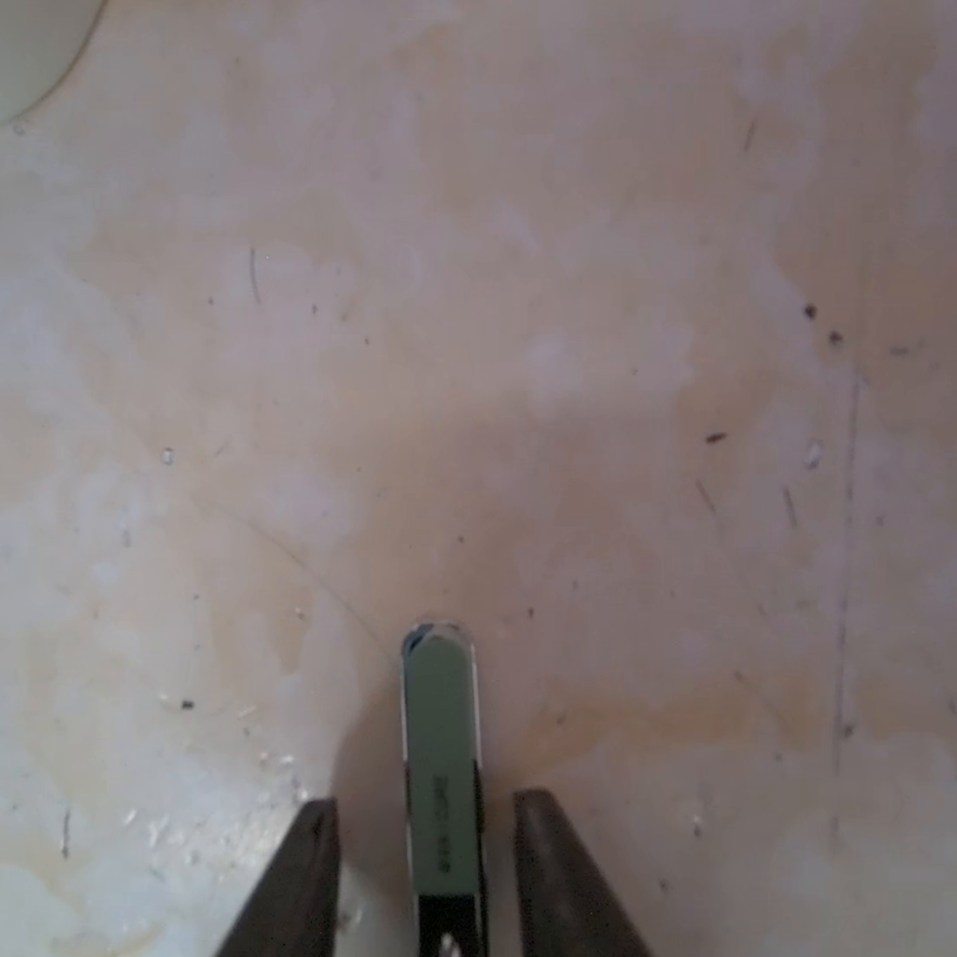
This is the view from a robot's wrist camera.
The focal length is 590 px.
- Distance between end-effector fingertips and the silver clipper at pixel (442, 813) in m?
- Estimated at 0.006 m.
